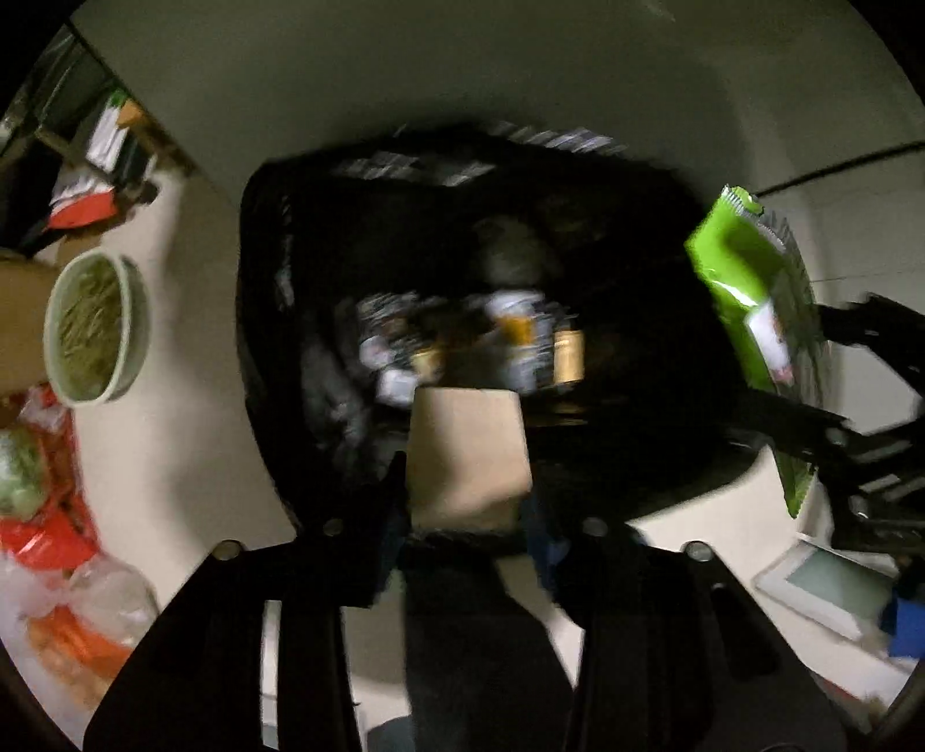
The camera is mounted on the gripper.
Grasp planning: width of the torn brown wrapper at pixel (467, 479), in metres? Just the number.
0.036

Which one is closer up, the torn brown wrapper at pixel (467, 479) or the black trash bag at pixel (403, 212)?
torn brown wrapper

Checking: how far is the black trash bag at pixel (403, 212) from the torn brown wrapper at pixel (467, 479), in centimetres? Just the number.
16.7

